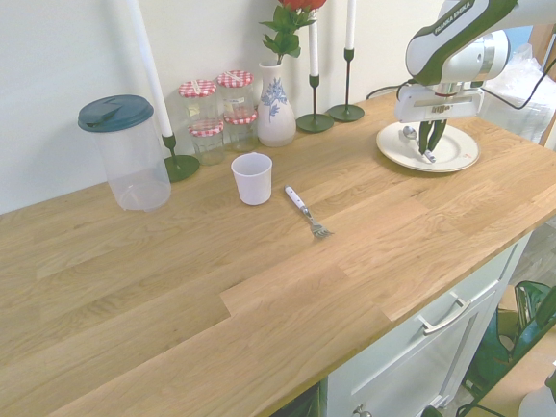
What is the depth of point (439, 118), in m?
0.846
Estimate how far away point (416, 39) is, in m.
0.651
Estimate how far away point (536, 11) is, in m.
0.472
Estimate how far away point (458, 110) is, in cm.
84.1
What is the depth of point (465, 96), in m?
0.825
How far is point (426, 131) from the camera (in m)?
0.869
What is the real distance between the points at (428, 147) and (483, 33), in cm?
40.3
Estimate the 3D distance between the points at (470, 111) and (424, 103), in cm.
12.0
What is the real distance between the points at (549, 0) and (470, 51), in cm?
18.0
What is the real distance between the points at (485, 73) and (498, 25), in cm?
16.0
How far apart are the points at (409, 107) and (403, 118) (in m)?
0.028
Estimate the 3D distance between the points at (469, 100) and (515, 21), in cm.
34.9
